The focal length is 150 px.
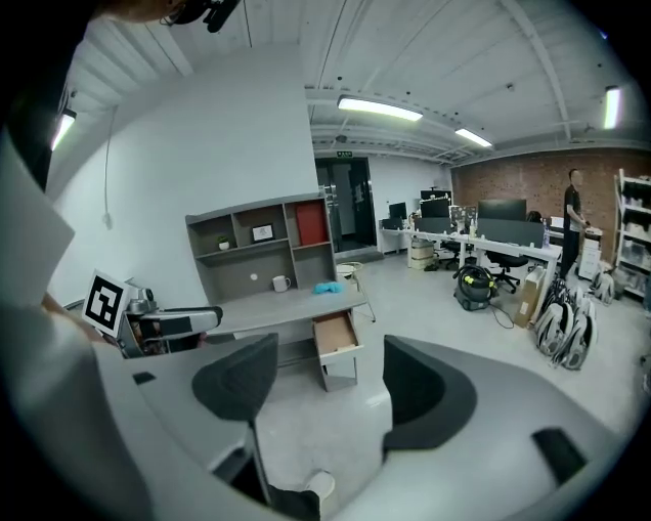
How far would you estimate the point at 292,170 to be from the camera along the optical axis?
95.0 cm

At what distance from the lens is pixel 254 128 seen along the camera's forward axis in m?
0.822

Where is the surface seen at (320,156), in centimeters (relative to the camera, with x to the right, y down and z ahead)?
(-11.5, -244.8, 320.8)

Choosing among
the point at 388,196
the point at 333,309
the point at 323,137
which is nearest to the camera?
the point at 333,309

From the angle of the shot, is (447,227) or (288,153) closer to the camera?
(288,153)

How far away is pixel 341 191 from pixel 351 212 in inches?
25.30

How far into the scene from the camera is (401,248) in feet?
13.900

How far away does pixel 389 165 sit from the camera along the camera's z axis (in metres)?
3.678

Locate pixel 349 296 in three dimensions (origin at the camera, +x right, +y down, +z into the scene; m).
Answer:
(0.130, 0.195, 0.817)

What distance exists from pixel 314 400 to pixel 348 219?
4105mm

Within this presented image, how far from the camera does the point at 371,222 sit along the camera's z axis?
4058 millimetres

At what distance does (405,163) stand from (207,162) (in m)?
4.767

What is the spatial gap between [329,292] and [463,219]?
2.260 m

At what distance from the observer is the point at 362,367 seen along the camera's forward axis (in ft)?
3.523

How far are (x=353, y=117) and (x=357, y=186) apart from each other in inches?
78.86

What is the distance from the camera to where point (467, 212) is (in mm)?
1668

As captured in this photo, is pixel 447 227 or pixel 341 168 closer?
pixel 447 227

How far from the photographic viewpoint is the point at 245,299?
3.156 feet

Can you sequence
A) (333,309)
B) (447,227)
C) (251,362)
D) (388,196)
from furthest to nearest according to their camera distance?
1. (388,196)
2. (447,227)
3. (333,309)
4. (251,362)

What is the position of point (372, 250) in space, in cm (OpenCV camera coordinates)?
(129.1, -28.4, 415.7)

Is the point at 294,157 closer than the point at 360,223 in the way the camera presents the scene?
Yes

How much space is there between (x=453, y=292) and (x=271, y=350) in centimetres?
256.8

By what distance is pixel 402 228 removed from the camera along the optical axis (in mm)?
3118
